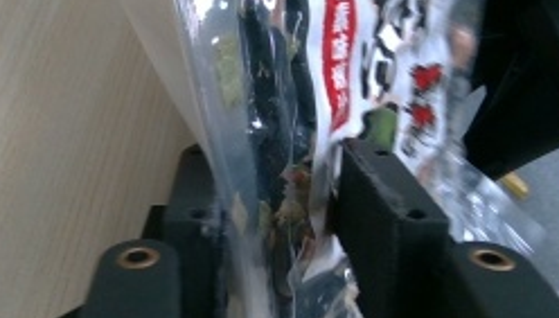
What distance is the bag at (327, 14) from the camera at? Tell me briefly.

Depth: 9.6 cm.

